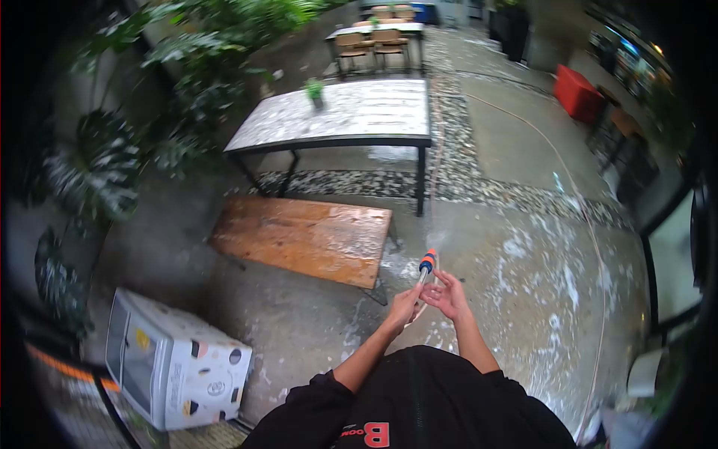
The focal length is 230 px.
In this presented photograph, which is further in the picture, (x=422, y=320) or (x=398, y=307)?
(x=422, y=320)

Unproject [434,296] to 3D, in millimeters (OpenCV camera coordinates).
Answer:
(186, 152, 526)

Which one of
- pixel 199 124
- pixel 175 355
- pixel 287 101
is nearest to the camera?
pixel 175 355

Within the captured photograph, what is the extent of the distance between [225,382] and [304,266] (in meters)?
0.93

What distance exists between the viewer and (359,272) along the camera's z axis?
946mm

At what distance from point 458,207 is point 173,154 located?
184.5cm

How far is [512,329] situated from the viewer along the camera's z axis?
1082 millimetres

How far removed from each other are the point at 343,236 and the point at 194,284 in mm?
1360

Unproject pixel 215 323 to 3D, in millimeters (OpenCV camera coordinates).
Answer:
(-1088, 678, 1417)

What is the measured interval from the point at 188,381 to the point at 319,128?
1.47 metres

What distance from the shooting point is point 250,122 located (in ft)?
4.34

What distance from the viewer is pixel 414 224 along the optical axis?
151.5 cm

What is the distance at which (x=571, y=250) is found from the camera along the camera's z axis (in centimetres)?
115.9

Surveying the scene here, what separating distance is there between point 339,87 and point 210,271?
5.510 feet

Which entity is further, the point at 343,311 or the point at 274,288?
the point at 274,288

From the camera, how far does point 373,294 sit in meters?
1.25

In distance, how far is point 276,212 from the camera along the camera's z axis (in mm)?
1247

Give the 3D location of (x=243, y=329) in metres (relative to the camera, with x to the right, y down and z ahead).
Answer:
(-0.830, 0.690, 1.417)

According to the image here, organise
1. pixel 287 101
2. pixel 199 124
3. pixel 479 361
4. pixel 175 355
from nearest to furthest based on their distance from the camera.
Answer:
pixel 479 361, pixel 175 355, pixel 199 124, pixel 287 101

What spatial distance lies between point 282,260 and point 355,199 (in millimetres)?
864

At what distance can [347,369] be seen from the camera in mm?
354

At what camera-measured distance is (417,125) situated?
0.93 metres
